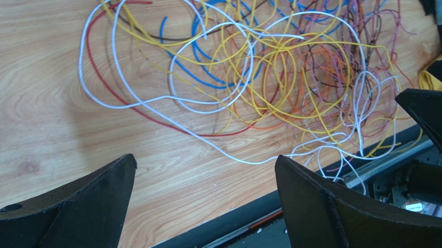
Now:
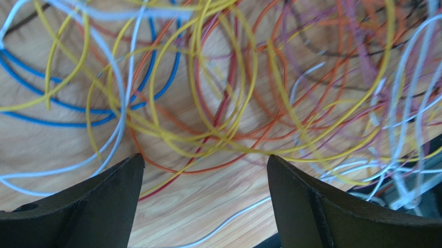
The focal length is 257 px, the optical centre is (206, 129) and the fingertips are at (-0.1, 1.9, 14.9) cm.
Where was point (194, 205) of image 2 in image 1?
[251, 150]
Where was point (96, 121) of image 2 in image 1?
[221, 86]
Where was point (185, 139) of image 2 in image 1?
[256, 108]
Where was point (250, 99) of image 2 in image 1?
[287, 96]
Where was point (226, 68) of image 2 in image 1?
[279, 78]
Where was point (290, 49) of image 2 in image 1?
[307, 77]
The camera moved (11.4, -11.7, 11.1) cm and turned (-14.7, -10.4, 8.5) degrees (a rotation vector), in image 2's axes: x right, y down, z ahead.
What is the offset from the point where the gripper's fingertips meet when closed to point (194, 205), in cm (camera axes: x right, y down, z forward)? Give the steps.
Match in image 1: (251, 150)
Lens distortion: small
With the camera's turn undone = (251, 150) rotated by (14.7, 10.4, -8.5) degrees = (300, 72)
Parallax in y = 72 − 205 = -133 px
Pixels from centre = 72 − 129 = -57 px
Depth = (focal length × move down − pixels from centre × move ahead) / parallax = (257 × (-11.7) − (-57) × 11.1) / (-133) = (-3006.9 − (-632.7)) / (-133) = -2374.2 / (-133) = 17.9 cm
Right of the camera = (x − centre x) × depth / focal length = (194 − 206) × 17.9 / 257 = -0.8 cm
Down from the camera = (y − centre y) × depth / focal length = (205 − 129) × 17.9 / 257 = 5.3 cm
Offset = (right, down, depth) − fingertips = (-0.8, 5.3, 17.9) − (-0.1, 1.9, 14.9) = (-0.7, 3.4, 3.0) cm
Between the fingers? no
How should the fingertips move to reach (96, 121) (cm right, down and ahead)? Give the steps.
Match in image 1: (221, 86)
Lens distortion: small
With the camera's turn undone = (221, 86) rotated by (14.7, 10.4, -8.5) degrees = (260, 6)
Parallax in x = 260 − 96 = 164 px
Pixels from centre = 260 − 206 = 54 px
Depth = (focal length × move right − pixels from centre × move ahead) / parallax = (257 × 11.4 − 54 × 11.1) / 164 = (2929.8 − 599.4) / 164 = 2330.4 / 164 = 14.2 cm
Right of the camera = (x − centre x) × depth / focal length = (96 − 206) × 14.2 / 257 = -6.1 cm
Down from the camera = (y − centre y) × depth / focal length = (121 − 129) × 14.2 / 257 = -0.4 cm
Offset = (right, down, depth) − fingertips = (-6.1, -0.4, 14.2) − (-0.1, 1.9, 14.9) = (-6.0, -2.3, -0.7) cm
Between the fingers? no
